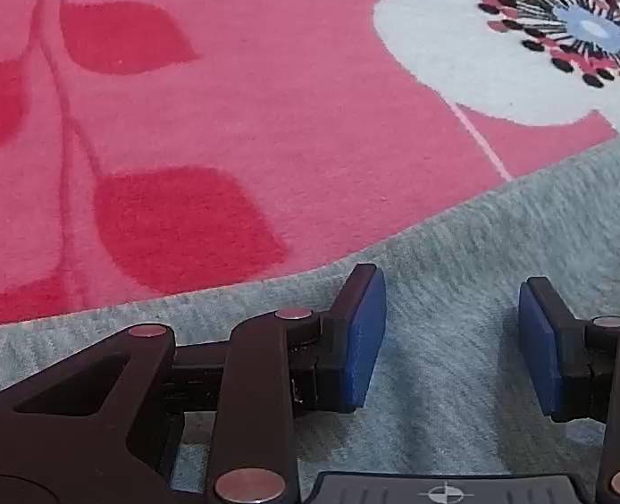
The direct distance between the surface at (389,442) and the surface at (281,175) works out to 9.0 cm.
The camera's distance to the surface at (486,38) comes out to 27.4 cm.
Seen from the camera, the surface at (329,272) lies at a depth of 16.8 cm.
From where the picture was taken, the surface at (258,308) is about 14.9 cm away.
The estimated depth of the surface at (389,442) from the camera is 13.2 cm.
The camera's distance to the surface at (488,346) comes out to 15.0 cm.
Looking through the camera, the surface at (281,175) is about 19.4 cm away.
